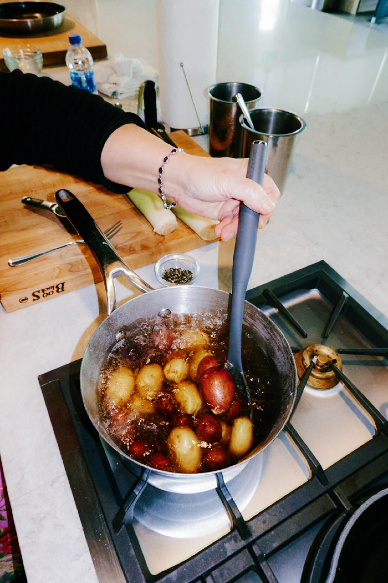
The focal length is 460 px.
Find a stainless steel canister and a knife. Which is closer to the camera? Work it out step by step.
Stainless steel canister: at (275, 139), depth ≈ 66.8 cm
Knife: at (153, 113), depth ≈ 81.3 cm
Compare the depths: 66.8 < 81.3
Closer: stainless steel canister
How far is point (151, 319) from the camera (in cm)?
51.0
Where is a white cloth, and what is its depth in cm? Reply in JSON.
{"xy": [122, 76], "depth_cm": 97.3}
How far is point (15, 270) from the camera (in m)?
0.617
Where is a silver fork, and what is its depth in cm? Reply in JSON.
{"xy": [80, 241], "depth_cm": 64.9}
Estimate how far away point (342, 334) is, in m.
0.573
